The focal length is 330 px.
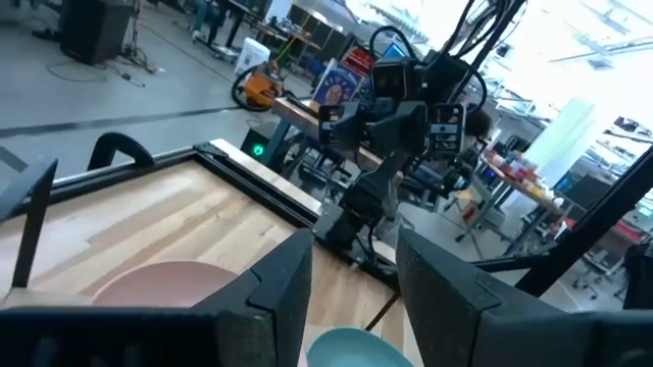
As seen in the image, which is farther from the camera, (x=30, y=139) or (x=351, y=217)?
(x=30, y=139)

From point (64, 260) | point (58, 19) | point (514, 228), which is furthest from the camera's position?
point (514, 228)

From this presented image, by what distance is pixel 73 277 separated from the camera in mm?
368

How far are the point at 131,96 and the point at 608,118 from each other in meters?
5.47

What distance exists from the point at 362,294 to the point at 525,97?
4972mm

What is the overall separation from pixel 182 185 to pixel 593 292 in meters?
5.80

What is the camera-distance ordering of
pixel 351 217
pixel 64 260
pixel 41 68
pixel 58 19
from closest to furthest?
1. pixel 64 260
2. pixel 351 217
3. pixel 41 68
4. pixel 58 19

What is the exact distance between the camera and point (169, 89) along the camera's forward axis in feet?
11.66

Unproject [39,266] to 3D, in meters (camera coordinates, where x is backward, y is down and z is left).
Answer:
(-0.359, 0.089, 0.318)

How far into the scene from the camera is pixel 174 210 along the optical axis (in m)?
0.55

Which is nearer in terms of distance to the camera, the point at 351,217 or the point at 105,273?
the point at 105,273

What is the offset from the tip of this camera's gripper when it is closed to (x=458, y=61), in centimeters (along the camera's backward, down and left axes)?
(-31.6, -18.0, -15.8)

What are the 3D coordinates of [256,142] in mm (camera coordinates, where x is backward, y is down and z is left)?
(-2384, -317, 519)

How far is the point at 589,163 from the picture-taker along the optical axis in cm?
440.5

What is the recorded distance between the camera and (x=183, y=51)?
16.520ft

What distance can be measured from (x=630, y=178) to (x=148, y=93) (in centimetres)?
355.3

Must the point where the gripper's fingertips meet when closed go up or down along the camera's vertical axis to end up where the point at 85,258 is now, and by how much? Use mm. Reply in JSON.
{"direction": "down", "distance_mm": 69}

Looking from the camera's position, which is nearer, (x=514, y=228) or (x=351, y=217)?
(x=351, y=217)

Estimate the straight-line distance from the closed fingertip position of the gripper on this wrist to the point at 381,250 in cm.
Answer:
68.9

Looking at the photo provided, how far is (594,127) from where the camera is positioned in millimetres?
4144

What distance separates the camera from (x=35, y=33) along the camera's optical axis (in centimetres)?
300.6

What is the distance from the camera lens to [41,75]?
2.46 m

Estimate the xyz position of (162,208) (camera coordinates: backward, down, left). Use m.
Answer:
(-0.544, 0.037, 0.274)

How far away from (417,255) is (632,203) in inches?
27.16

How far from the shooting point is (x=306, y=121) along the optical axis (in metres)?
1.72

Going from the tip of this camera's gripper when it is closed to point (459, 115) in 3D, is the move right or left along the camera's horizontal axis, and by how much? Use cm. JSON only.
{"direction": "right", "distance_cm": 13.4}

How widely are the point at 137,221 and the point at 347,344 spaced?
0.35 metres
